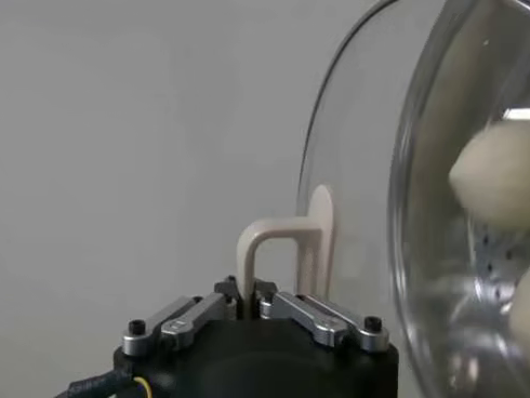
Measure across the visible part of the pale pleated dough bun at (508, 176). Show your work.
Real span ≈ 7.6 cm
Endpoints: (508, 122), (508, 229)
Span in the image = 229 − 122 = 107 px
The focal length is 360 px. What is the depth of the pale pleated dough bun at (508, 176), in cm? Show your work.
Depth = focal length × real span ÷ span in the image = 360 × 7.6 ÷ 107 = 25.6 cm
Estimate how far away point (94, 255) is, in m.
0.59
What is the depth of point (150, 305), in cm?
58.9
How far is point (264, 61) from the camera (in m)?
0.50
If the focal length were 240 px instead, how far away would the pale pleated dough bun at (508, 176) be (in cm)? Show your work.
Depth = focal length × real span ÷ span in the image = 240 × 7.6 ÷ 107 = 17.0 cm
